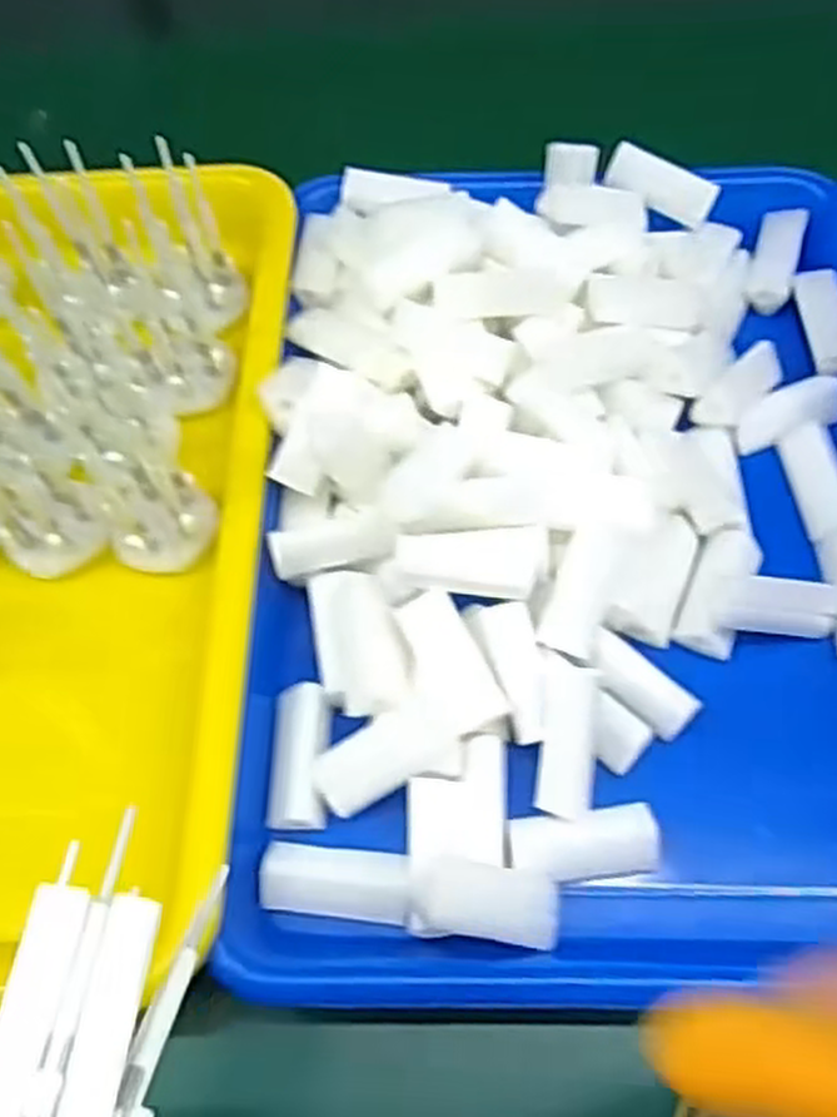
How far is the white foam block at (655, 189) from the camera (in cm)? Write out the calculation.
Endpoints: (610, 158), (710, 211)
Real span: about 4.8 cm
Apparent span = sqrt((710 - 610)^2 + (211 - 158)^2) = 113 px
Focal length: about 1000 px
Distance from the camera = focal length * real span / apparent span = 1000 * 4.8 / 113 = 42.5 cm
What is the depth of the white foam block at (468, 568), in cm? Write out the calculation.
Endpoints: (385, 565), (549, 555)
Real span: about 5.5 cm
Apparent span = sqrt((549 - 385)^2 + (565 - 555)^2) = 164 px
Distance from the camera = focal length * real span / apparent span = 1000 * 5.5 / 164 = 33.5 cm
